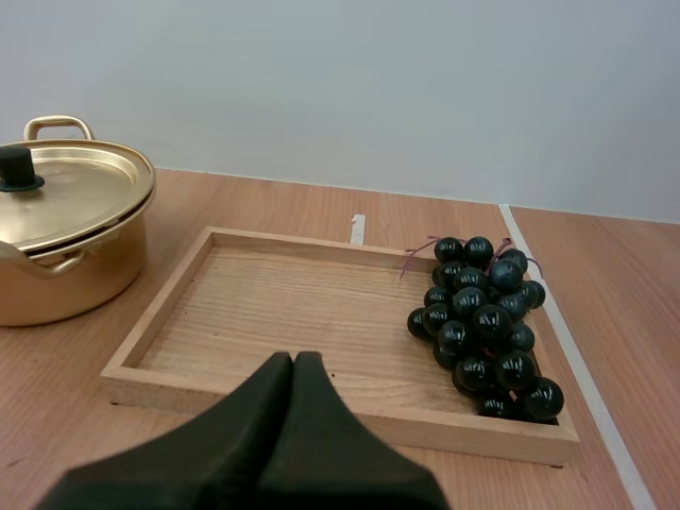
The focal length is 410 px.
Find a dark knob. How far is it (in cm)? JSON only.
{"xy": [17, 174], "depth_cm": 27.1}
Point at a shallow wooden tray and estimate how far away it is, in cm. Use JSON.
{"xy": [249, 294], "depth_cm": 31.1}
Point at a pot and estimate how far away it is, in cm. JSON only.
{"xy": [77, 197], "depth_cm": 28.1}
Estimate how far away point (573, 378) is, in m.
0.279
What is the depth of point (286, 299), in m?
0.310
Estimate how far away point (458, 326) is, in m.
0.236
